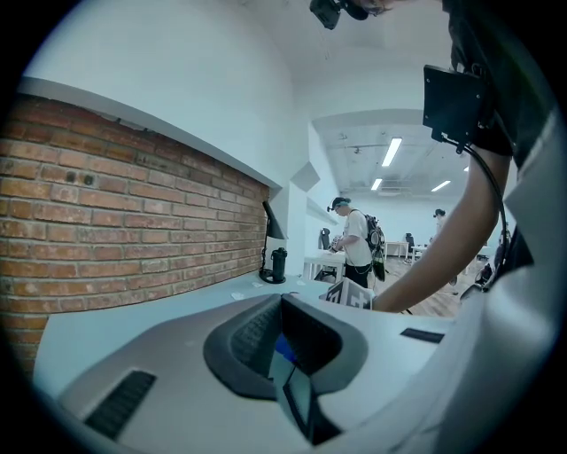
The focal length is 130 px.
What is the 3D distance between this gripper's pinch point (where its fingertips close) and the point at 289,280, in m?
0.787

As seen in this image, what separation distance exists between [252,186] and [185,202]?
0.492 meters

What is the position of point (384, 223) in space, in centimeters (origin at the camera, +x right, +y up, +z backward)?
(452.9, 9.2, -522.7)

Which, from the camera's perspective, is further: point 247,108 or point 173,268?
point 247,108

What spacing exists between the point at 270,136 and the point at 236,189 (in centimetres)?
45.8

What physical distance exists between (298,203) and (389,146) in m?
3.660

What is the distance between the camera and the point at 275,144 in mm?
902

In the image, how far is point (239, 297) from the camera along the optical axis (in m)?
0.563

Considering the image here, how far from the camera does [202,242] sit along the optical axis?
61.1 centimetres

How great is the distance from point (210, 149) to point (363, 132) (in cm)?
364.7

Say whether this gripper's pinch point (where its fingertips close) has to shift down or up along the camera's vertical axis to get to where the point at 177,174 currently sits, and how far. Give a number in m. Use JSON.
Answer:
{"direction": "up", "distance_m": 0.281}

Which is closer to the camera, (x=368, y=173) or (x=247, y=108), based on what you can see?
(x=247, y=108)

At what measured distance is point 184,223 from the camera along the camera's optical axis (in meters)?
0.527

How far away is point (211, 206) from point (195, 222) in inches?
4.83

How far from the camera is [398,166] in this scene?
3.624m

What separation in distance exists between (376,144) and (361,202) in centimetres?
312.2

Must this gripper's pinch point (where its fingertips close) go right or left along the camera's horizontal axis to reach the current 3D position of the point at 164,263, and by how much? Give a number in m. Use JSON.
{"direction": "left", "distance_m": 0.509}

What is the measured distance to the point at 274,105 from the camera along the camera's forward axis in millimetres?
853

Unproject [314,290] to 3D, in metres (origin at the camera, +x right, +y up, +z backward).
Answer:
(0.171, -0.365, -0.703)

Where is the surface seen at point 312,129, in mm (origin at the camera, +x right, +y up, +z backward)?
(269, 908, -1092)

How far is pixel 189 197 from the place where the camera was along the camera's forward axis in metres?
0.539

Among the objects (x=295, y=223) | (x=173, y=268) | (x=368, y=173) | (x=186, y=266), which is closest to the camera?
(x=173, y=268)

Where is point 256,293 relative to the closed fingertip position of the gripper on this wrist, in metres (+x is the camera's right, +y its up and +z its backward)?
(-0.144, -0.286, -0.508)

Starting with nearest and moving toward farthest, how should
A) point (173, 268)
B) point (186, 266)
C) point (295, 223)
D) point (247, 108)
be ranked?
point (173, 268), point (186, 266), point (247, 108), point (295, 223)

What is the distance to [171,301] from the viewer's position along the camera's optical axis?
412mm

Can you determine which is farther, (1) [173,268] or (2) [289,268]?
(2) [289,268]

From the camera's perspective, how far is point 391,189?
5074 millimetres
